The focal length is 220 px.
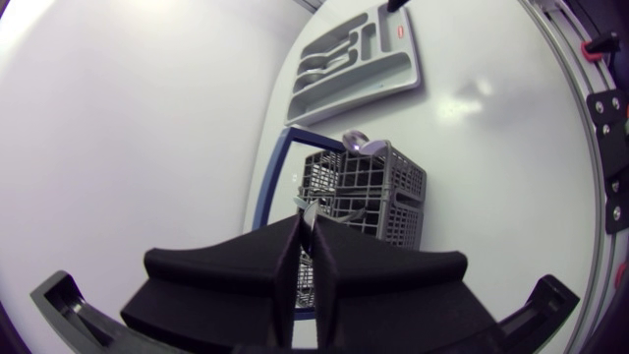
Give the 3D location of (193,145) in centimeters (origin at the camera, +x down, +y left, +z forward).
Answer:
(-5.1, 37.2, 67.1)

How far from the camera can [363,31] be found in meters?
0.46

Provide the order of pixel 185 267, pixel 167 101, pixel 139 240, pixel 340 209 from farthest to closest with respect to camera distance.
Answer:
pixel 167 101, pixel 139 240, pixel 340 209, pixel 185 267

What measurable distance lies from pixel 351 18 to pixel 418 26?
19.4 cm

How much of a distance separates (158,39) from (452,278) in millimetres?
941

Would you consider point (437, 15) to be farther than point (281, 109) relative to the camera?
No

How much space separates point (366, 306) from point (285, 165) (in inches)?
23.17

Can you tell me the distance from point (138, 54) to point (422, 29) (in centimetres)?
86.2

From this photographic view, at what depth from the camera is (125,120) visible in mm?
524

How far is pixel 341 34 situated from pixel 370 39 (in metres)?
0.13

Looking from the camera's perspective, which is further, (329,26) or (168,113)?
(329,26)

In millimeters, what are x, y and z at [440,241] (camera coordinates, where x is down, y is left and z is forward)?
(111, -185, 249)

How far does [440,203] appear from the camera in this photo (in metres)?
0.27

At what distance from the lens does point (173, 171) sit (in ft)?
2.03

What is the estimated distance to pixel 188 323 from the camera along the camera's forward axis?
0.092ft

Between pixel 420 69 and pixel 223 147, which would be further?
pixel 223 147

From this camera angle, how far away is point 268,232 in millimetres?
76

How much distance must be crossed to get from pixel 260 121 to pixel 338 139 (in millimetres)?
459

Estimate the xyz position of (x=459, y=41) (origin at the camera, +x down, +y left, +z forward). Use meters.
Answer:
(-0.215, -0.280, 0.290)

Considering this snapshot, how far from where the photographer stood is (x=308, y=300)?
244 millimetres

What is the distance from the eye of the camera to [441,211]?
0.863ft

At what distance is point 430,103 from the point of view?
12.64 inches

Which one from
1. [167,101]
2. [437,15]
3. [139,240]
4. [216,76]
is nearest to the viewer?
[437,15]
